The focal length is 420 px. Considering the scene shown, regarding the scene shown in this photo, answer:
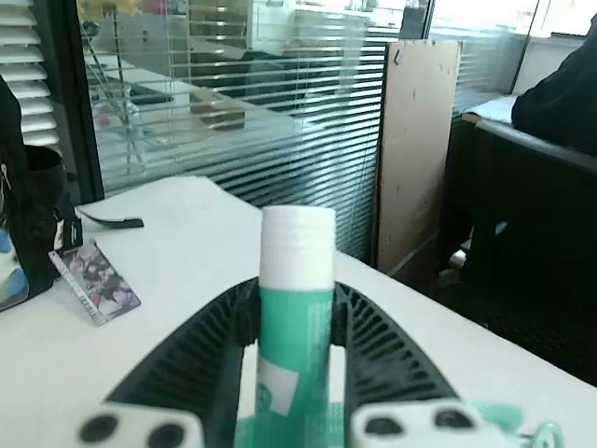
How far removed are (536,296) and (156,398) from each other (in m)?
0.689

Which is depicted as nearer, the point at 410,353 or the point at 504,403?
the point at 410,353

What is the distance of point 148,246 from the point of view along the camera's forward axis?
574mm

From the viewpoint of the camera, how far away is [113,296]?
473 millimetres

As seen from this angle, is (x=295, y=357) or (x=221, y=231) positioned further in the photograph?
(x=221, y=231)

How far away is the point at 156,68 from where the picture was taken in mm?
729

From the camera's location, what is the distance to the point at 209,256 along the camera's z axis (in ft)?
1.861

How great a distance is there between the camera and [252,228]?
0.641 metres

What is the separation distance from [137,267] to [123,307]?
7.9 centimetres

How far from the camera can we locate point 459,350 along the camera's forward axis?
454 mm

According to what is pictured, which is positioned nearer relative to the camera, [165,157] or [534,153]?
[534,153]

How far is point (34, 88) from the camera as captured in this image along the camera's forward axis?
606mm

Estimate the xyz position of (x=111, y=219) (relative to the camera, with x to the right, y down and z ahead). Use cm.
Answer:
(-28.6, -0.7, 61.8)

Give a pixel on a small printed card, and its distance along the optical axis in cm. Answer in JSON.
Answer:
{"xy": [96, 282], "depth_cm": 47.7}

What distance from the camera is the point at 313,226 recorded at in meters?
0.125

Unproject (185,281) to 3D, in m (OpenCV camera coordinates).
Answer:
(-0.150, 0.070, 0.519)

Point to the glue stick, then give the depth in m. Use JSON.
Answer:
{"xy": [296, 289], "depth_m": 0.123}

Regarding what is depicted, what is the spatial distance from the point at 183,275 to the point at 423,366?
1.541 ft

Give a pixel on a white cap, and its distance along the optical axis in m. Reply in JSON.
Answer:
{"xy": [298, 250], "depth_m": 0.124}

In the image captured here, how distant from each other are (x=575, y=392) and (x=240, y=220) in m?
0.474
